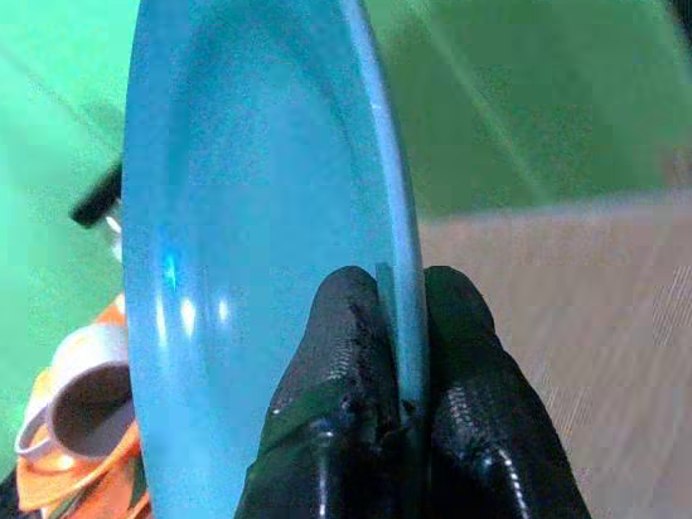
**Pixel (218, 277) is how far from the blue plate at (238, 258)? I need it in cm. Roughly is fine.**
2 cm.

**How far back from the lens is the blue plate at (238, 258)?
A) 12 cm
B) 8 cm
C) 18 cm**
C) 18 cm

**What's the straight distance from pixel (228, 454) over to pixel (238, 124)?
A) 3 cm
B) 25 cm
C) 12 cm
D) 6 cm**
C) 12 cm

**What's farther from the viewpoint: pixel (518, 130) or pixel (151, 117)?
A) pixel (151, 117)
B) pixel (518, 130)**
B) pixel (518, 130)

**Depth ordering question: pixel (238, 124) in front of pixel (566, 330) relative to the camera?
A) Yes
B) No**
A) Yes

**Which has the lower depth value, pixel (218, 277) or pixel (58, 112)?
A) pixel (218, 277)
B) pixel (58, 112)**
A) pixel (218, 277)

